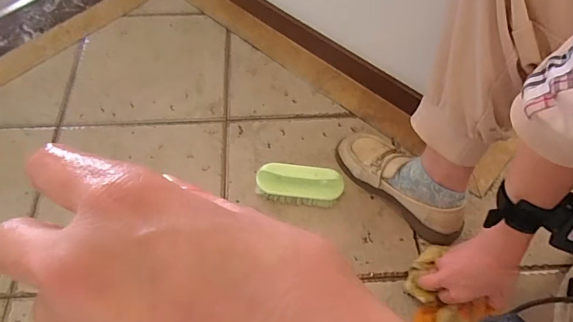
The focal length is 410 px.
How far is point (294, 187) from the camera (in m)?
0.62
